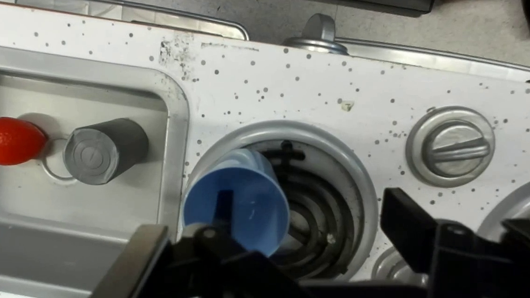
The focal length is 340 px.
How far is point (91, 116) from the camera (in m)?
0.299
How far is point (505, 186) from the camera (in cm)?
21.7
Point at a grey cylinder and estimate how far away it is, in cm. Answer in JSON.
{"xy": [106, 151], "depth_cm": 24.1}
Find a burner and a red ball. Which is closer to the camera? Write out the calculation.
Burner: at (367, 210), depth ≈ 21.8 cm
Red ball: at (11, 141), depth ≈ 27.8 cm
Comparison: 21.8 < 27.8
Answer: burner
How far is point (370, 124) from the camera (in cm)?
21.7
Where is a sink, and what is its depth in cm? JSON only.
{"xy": [178, 139], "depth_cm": 22.7}
